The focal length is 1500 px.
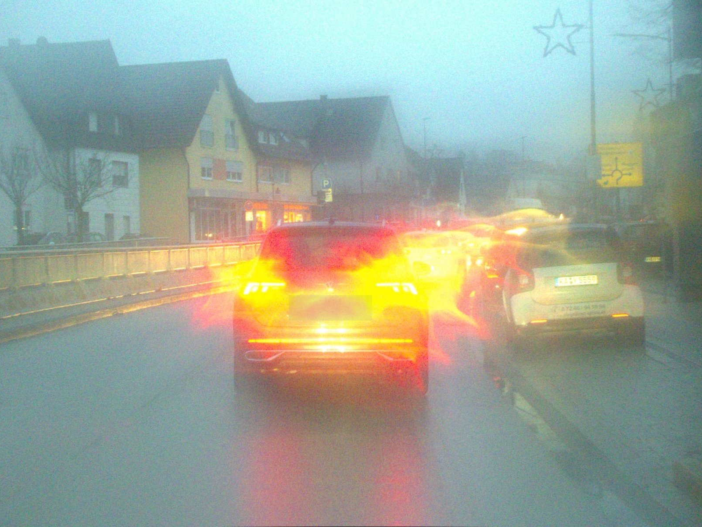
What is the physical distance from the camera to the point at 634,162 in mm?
49438

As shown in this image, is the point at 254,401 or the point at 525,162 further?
the point at 525,162

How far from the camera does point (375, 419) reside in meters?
12.8

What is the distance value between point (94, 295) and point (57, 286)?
5.57 feet

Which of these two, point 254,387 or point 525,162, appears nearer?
point 254,387

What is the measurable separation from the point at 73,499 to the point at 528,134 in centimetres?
4246

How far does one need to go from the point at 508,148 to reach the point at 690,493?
41644mm

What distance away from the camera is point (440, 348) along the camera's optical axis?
13.0m

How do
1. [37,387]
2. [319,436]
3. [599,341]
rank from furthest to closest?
[599,341] > [37,387] > [319,436]

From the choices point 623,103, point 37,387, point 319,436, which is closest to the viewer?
point 319,436

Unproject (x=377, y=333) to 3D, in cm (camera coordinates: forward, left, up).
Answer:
(1294, -22, -60)

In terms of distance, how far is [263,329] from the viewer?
13.0 meters

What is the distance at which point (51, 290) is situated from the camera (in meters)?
25.7

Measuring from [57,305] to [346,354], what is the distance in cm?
1413

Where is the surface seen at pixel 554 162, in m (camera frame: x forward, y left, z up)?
(49.81, -6.73, 3.31)

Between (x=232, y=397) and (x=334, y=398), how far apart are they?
0.89m

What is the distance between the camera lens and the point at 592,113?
49606 mm

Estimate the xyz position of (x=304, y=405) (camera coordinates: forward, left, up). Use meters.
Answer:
(12.91, 0.40, -1.21)

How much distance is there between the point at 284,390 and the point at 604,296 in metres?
6.59

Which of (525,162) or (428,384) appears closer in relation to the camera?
(428,384)

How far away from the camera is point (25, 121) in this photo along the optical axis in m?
74.2

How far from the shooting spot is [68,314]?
81.7 ft

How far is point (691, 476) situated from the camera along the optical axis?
28.2 feet
